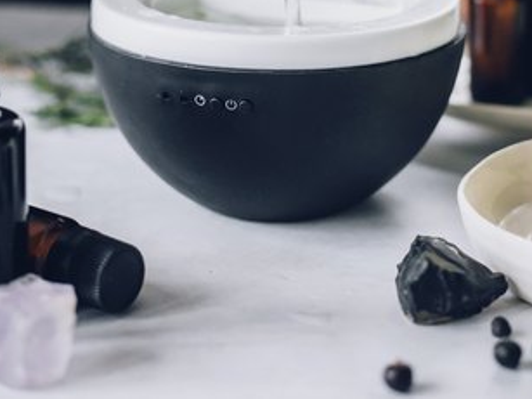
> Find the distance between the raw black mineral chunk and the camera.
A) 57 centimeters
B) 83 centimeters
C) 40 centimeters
B
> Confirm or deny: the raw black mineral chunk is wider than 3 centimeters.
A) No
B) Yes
B
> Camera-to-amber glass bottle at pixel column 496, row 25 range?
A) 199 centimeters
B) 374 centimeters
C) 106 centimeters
C
